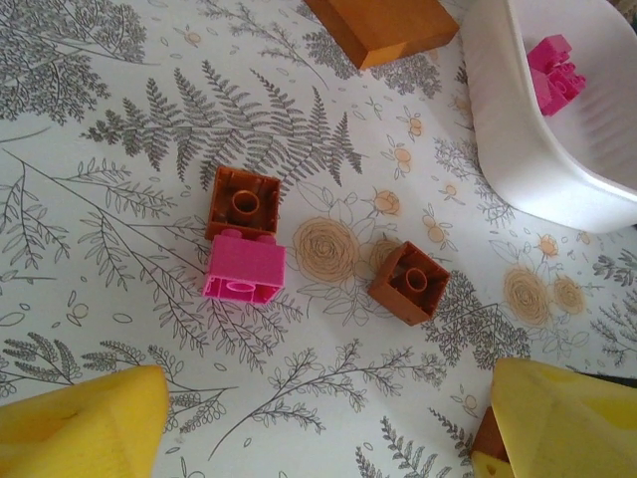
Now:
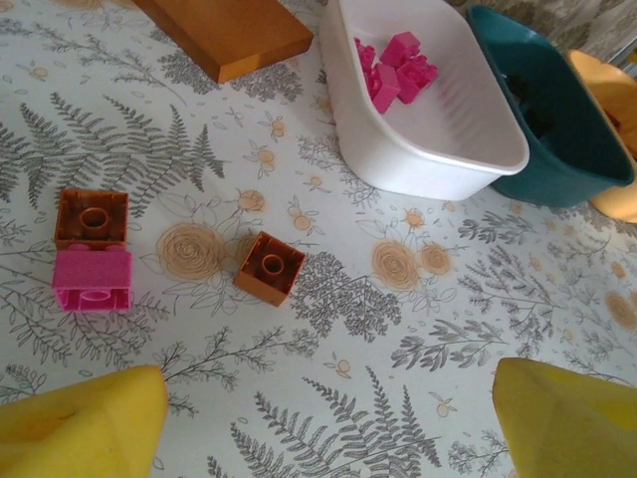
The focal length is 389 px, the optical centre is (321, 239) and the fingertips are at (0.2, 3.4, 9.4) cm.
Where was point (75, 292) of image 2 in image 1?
[225, 281]
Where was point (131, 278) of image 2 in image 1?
[283, 276]
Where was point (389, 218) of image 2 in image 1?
[522, 242]
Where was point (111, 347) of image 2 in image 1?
[246, 342]
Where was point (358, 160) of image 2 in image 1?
[502, 173]
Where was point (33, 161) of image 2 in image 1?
[182, 131]
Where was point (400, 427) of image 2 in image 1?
out of view
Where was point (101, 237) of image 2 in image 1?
[249, 223]
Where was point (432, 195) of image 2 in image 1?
[568, 223]
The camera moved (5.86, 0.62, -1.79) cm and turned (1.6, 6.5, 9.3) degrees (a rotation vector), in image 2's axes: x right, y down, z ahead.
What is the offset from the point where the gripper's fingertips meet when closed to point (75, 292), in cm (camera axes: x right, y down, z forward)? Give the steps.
In image 1: (225, 281)
Lens distortion: small
Corrected for the turn = (225, 281) rotated by (-1.6, -6.5, -9.3) degrees = (186, 313)
Disparity in x = 186 − 75 = 111 px
Pixels from centre = 186 − 321 = -135 px
Depth = (focal length × move right − pixels from centre × move ahead) ÷ disparity = (389 × 5.86 − (-135) × (-1.79)) ÷ 111 = (2279.54 − 241.65) ÷ 111 = 2037.89 ÷ 111 = 18.4 cm
Right of the camera ≈ -11.8 cm
Down from the camera ≈ 2.5 cm
Offset = (right, down, depth) − fingertips = (-11.8, 2.5, 18.4) − (0.2, 3.4, 9.4) = (-12.0, -0.9, 9.0) cm
Between the fingers? no
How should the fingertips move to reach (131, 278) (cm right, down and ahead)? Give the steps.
In image 1: (283, 276)
Lens distortion: small
Corrected for the turn = (283, 276) rotated by (-1.6, -6.5, -9.3) degrees = (245, 297)
Disparity in x = 245 − 131 = 114 px
Pixels from centre = 245 − 321 = -76 px
Depth = (focal length × move right − pixels from centre × move ahead) ÷ disparity = (389 × 5.86 − (-76) × (-1.79)) ÷ 114 = (2279.54 − 136.04) ÷ 114 = 2143.5 ÷ 114 = 18.8 cm
Right of the camera = (x − centre x) × depth ÷ focal length = (131 − 321) × 18.8 ÷ 389 = -9.2 cm
Down from the camera = (y − centre y) × depth ÷ focal length = (278 − 239) × 18.8 ÷ 389 = 1.9 cm
Offset = (right, down, depth) − fingertips = (-9.2, 1.9, 18.8) − (0.2, 3.4, 9.4) = (-9.4, -1.5, 9.4) cm
Between the fingers? no
